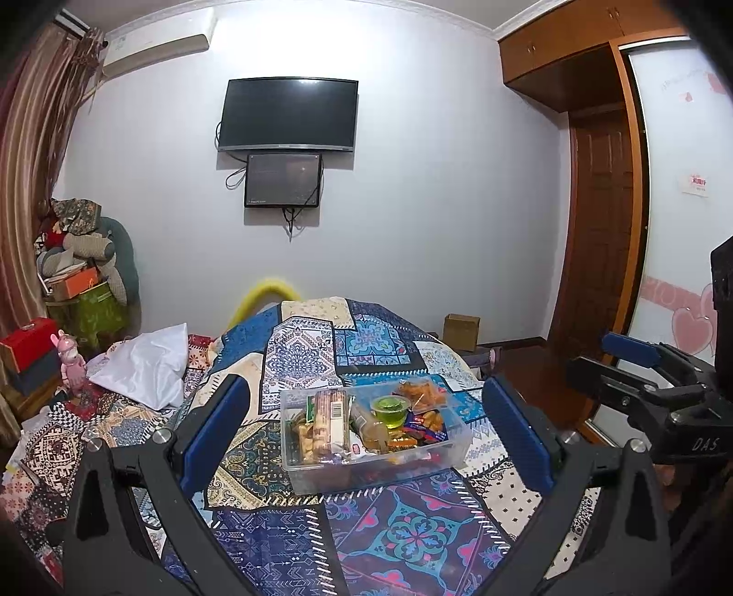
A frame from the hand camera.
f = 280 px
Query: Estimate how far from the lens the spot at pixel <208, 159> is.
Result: 1.24 m
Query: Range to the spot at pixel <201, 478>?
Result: 0.06 m
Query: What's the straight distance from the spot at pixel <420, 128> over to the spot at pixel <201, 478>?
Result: 1.76 m
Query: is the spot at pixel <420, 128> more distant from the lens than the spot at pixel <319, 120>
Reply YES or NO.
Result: YES
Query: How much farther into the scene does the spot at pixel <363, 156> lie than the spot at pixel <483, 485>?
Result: 1.11 m
